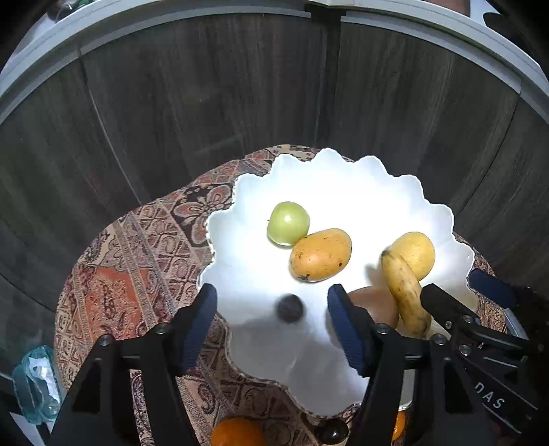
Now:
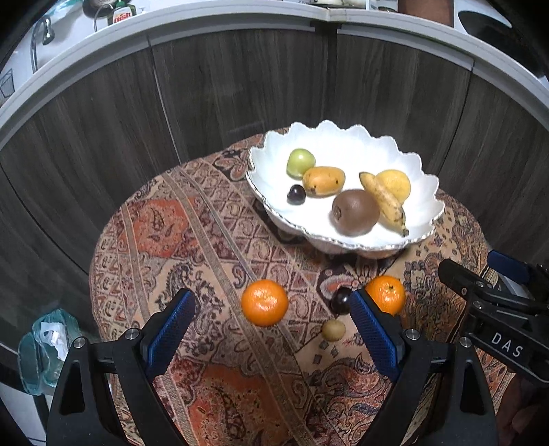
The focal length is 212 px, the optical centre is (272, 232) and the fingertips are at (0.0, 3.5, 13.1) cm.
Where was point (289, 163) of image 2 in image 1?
[271, 226]
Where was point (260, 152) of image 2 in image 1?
[226, 216]
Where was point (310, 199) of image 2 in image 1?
[300, 289]
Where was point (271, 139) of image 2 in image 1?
[244, 186]
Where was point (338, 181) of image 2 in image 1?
[342, 262]
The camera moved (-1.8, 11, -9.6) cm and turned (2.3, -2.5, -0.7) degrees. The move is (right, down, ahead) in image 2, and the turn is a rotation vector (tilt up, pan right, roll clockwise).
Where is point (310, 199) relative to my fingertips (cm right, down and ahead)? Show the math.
Match in image 1: (300, 289)
Lens distortion: small
Corrected for the turn = (300, 289) rotated by (-2.3, 2.5, 0.7) degrees = (309, 299)
Shift in y = 299 - 199 = 100 px
Pixels from centre = 299 - 232 = 67 px
Depth = (focal length * move down - pixels from centre * move ahead) / shift = (212 * 11 - 67 * (-9.6)) / 100 = (2332 - (-643.2)) / 100 = 2975.2 / 100 = 29.8 cm
Right of the camera = (x - centre x) * depth / focal length = (310 - 272) * 29.8 / 212 = 5.3 cm
Down from the camera = (y - centre y) * depth / focal length = (199 - 232) * 29.8 / 212 = -4.6 cm
Offset = (right, down, depth) - fingertips = (5.3, -4.6, 29.8) - (0.0, 3.5, 13.1) = (5.3, -8.1, 16.7) cm
Would the fingertips close on that exact spot? no
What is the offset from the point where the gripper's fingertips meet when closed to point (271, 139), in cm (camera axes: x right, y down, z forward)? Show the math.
Match in image 1: (244, 186)
Lens distortion: too large to triangulate
Estimated depth: about 31.7 cm
Right of the camera: about -0.1 cm
Down from the camera: about -14.9 cm
Offset = (right, down, depth) - fingertips = (-0.1, -14.9, 31.7) - (0.0, 3.5, 13.1) = (-0.1, -18.4, 18.6) cm
Would the fingertips close on that exact spot? no
